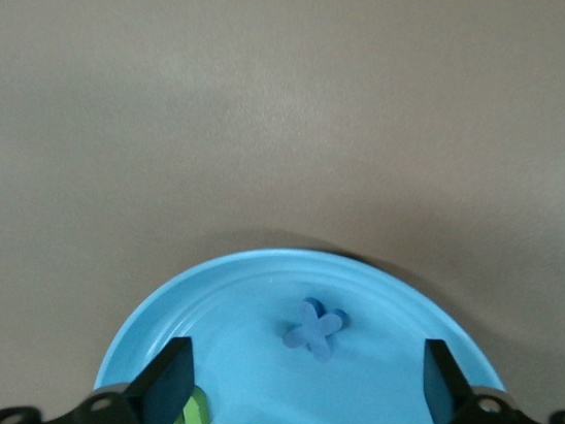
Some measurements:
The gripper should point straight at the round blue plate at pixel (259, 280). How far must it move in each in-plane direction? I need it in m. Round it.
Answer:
0.02 to the left, 0.03 up
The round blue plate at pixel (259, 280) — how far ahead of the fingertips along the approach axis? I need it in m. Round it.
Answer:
0.03
